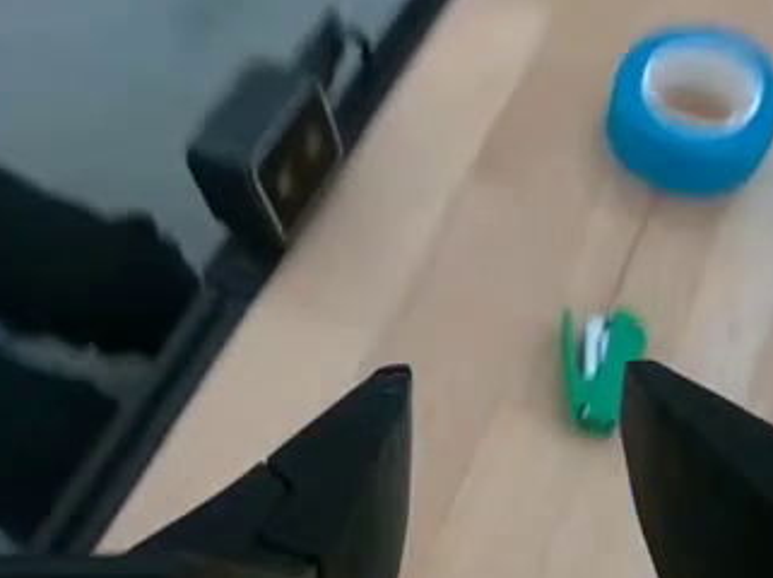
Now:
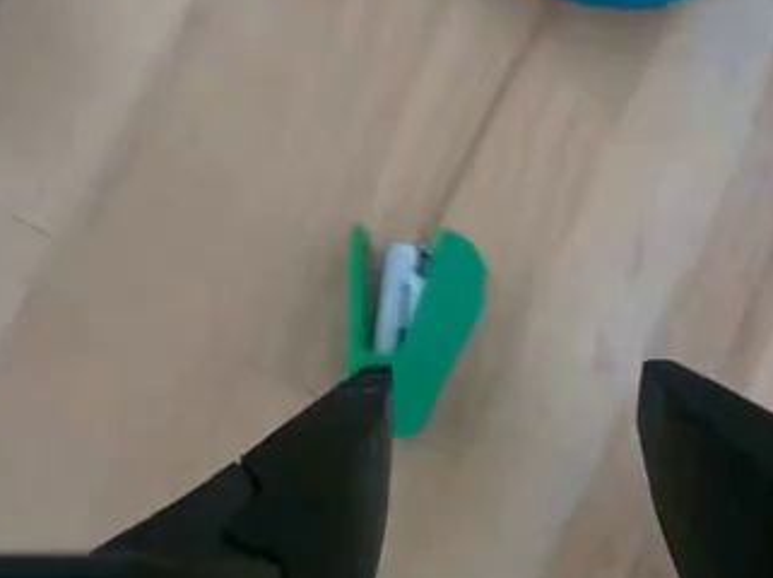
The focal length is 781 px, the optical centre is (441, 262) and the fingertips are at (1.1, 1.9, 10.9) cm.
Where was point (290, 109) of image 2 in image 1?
[511, 258]
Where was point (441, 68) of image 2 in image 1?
[598, 230]
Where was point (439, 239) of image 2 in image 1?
[615, 318]
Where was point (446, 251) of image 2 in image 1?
[619, 326]
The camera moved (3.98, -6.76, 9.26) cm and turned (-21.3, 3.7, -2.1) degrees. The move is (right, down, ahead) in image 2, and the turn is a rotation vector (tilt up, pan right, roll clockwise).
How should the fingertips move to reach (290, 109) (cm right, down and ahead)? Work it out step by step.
In image 1: (511, 258)
Lens distortion: small
Without the rotation = (511, 258) rotated by (21.3, -3.7, 2.1) degrees = (469, -45)
Shift in x = 469 - 290 = 179 px
Pixels from centre = 469 - 441 = 28 px
Depth = (focal length * move right - pixels from centre * move ahead) / shift = (781 * 3.98 - 28 * 9.26) / 179 = (3108.38 - 259.28) / 179 = 2849.1 / 179 = 15.9 cm
Right of the camera = (x - centre x) * depth / focal length = (290 - 441) * 15.9 / 781 = -3.1 cm
Down from the camera = (y - centre y) * depth / focal length = (109 - 262) * 15.9 / 781 = -3.1 cm
Offset = (right, down, depth) - fingertips = (-3.1, -3.1, 15.9) - (1.1, 1.9, 10.9) = (-4.2, -5.0, 5.0) cm
Between the fingers? no
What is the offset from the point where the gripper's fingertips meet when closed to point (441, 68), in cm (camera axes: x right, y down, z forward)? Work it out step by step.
In image 1: (598, 230)
Lens distortion: small
Without the rotation = (598, 230) rotated by (21.3, -3.7, 2.1) degrees = (564, -72)
Shift in y = -72 - 68 = -140 px
Pixels from centre = -72 - 262 = -334 px
Depth = (focal length * move down - pixels from centre * move ahead) / shift = (781 * (-6.76) - (-334) * 9.26) / (-140) = (-5279.56 - (-3092.84)) / (-140) = -2186.72 / (-140) = 15.6 cm
Right of the camera = (x - centre x) * depth / focal length = (441 - 441) * 15.6 / 781 = 0.0 cm
Down from the camera = (y - centre y) * depth / focal length = (68 - 262) * 15.6 / 781 = -3.9 cm
Offset = (right, down, depth) - fingertips = (0.0, -3.9, 15.6) - (1.1, 1.9, 10.9) = (-1.1, -5.8, 4.7) cm
Between the fingers? no
